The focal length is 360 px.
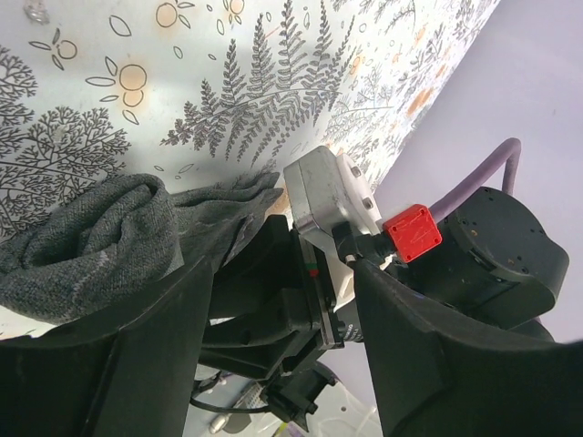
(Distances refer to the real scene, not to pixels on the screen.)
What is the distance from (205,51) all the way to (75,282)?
0.337 feet

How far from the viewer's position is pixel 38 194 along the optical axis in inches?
4.91

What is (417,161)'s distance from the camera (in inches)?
25.05

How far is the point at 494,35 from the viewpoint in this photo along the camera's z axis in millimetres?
542

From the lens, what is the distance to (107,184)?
5.68 inches

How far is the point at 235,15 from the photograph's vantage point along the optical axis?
0.14 meters

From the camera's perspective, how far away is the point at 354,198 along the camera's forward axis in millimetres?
152

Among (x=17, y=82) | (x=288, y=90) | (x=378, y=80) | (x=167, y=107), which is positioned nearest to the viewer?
(x=17, y=82)

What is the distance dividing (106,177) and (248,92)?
3.22 inches

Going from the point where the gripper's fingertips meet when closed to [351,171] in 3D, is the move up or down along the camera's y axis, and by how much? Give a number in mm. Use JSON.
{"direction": "up", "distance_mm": 40}

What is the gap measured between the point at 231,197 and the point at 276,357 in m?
0.10

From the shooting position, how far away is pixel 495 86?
21.87 inches

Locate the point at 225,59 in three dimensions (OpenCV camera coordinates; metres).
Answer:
(-0.026, -0.071, 0.155)

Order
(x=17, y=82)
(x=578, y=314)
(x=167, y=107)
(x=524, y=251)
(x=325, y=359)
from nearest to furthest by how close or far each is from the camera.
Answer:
1. (x=17, y=82)
2. (x=167, y=107)
3. (x=524, y=251)
4. (x=578, y=314)
5. (x=325, y=359)

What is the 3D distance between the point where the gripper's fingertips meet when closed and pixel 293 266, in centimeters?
5.7

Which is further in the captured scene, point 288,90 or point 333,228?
point 288,90

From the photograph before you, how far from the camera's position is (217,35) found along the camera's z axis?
0.14m

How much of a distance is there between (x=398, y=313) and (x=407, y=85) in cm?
36.6

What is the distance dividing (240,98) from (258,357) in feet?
0.52

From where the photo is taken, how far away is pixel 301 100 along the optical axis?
0.754 feet

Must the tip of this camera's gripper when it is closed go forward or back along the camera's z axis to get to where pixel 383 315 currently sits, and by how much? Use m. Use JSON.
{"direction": "back", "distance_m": 0.046}

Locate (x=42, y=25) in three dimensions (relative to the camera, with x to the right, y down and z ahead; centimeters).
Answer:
(-6.5, -5.3, 9.5)

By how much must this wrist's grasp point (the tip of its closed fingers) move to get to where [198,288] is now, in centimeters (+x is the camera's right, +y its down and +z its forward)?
(-2.9, 0.6, -2.2)

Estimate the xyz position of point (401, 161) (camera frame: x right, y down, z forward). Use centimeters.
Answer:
(21.3, -11.0, 65.0)

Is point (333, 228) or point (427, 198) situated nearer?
point (333, 228)

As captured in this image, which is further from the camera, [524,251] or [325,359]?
[325,359]

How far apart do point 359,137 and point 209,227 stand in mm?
216
